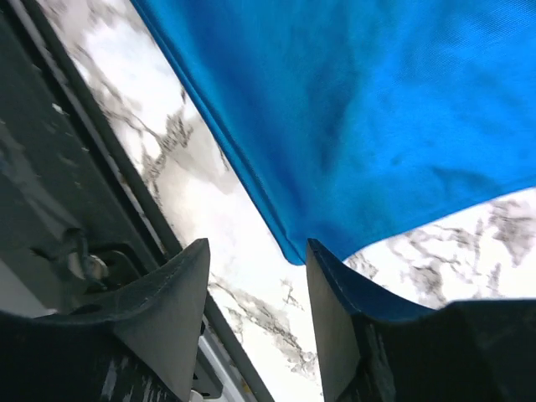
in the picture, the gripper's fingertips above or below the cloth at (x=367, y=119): below
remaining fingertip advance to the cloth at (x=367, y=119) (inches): 2.0
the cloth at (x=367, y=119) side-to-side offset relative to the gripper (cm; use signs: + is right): 5.3
